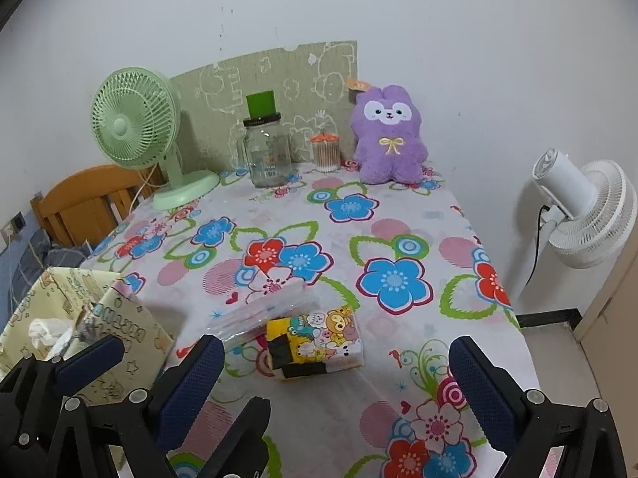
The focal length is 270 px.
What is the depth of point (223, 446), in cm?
7.2
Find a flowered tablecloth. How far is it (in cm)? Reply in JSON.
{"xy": [338, 404], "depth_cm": 18.8}
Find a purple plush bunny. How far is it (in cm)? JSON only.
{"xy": [389, 135], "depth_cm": 44.7}
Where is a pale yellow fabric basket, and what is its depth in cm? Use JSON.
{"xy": [126, 334], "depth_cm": 17.1}
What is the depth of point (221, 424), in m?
0.17
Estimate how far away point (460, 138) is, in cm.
54.7
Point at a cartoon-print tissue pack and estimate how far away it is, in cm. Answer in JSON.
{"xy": [316, 342], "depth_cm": 20.8}
